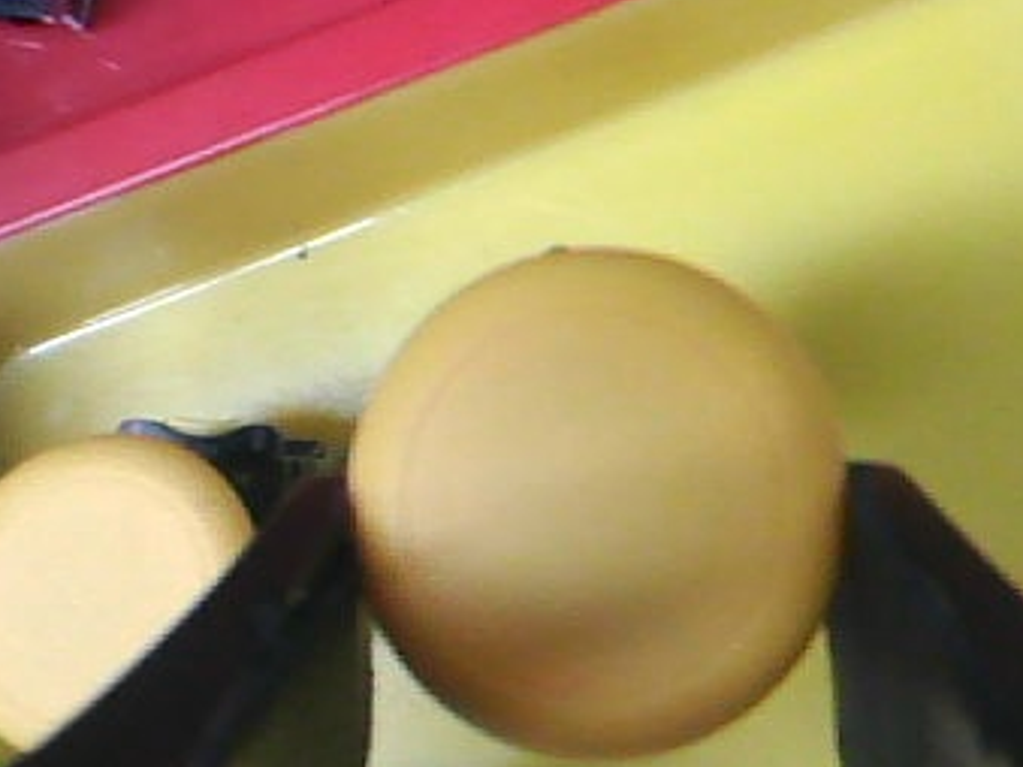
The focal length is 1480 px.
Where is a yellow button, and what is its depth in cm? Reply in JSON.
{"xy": [599, 460], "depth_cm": 10.8}
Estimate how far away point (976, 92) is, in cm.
26.3
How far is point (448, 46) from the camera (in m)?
0.236
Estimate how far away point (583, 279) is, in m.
0.115
